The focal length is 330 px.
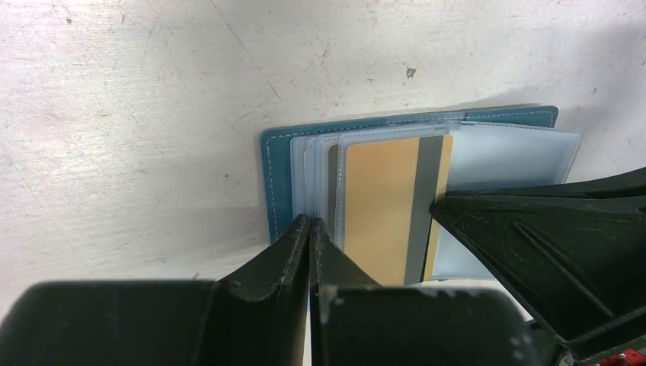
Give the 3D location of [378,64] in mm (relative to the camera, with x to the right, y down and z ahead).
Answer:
(24, -52, 141)

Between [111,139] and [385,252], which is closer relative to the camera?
[111,139]

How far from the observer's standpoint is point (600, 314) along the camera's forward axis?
133 mm

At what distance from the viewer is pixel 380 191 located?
152 mm

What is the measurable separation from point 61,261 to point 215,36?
0.355 ft

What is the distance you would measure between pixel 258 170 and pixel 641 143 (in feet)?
0.903

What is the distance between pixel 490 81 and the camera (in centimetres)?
16.5

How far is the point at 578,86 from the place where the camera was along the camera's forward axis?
189 mm

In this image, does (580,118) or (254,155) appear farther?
(580,118)

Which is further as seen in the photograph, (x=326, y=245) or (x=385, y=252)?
(x=385, y=252)

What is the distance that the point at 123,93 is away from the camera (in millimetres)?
113

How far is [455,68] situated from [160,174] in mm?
139

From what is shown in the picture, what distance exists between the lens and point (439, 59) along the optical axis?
0.492ft

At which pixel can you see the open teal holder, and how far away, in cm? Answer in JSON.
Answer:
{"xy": [275, 175], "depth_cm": 14.5}

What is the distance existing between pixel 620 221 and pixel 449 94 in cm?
8.6

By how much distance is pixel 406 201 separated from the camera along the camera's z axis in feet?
0.523

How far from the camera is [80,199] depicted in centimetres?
12.3

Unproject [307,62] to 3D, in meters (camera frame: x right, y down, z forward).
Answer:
(-0.005, -0.049, 0.130)
